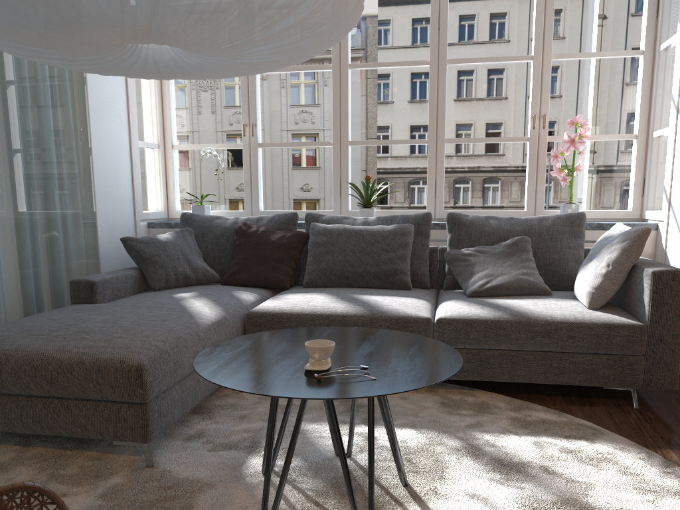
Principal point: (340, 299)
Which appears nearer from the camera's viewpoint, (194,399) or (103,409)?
(103,409)

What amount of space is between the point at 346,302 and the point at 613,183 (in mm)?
51733

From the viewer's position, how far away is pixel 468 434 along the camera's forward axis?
2402 mm

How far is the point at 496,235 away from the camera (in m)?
3.52

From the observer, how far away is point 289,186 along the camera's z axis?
2414 inches

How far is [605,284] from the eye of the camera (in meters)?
2.84

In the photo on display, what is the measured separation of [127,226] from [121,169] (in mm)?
380

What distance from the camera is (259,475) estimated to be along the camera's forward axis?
2.06 metres

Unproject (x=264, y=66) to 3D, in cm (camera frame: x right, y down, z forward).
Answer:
(-28, -87, 220)

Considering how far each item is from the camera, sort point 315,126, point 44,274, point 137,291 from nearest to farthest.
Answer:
point 44,274
point 137,291
point 315,126

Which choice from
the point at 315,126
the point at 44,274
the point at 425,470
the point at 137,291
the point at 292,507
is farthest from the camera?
the point at 315,126

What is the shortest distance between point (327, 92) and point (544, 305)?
59.5 meters

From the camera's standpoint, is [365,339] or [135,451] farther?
[135,451]

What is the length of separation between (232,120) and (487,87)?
2598 cm

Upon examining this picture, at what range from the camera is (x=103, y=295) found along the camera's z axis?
10.4 ft

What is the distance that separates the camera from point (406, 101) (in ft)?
188

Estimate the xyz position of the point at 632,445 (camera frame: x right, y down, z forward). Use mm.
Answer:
(1144, 571, 2297)

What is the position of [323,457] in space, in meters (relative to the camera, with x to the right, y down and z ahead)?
(-0.06, 0.59, 2.19)

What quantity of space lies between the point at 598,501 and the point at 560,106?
2215 inches

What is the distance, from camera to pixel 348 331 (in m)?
2.21

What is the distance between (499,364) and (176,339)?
1484 millimetres

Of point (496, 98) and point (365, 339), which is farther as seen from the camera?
point (496, 98)

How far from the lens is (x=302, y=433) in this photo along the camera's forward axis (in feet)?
7.96
